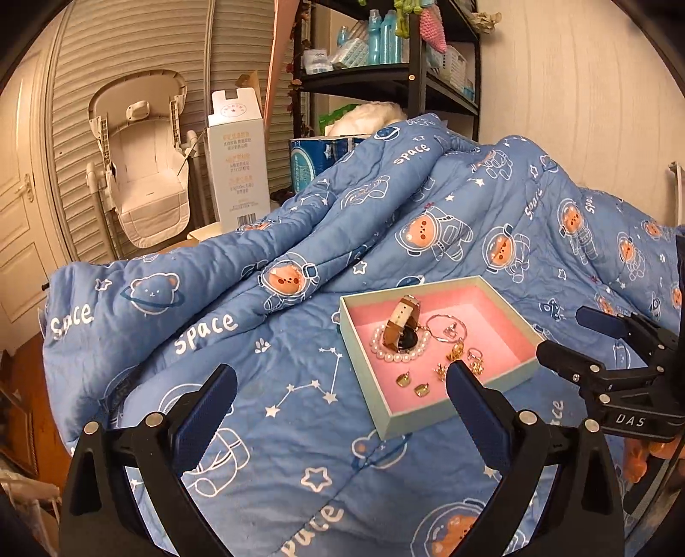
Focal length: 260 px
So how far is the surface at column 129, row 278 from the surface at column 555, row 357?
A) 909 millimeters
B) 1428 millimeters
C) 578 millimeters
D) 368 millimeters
D
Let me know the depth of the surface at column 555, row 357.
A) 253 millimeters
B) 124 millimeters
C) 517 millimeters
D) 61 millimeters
B
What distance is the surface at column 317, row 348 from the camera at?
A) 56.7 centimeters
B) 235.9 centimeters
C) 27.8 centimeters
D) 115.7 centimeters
C
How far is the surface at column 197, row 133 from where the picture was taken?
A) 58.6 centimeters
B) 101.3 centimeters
B
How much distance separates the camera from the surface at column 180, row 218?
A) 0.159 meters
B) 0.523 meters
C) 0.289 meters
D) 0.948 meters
D
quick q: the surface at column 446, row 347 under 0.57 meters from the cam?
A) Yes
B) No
A
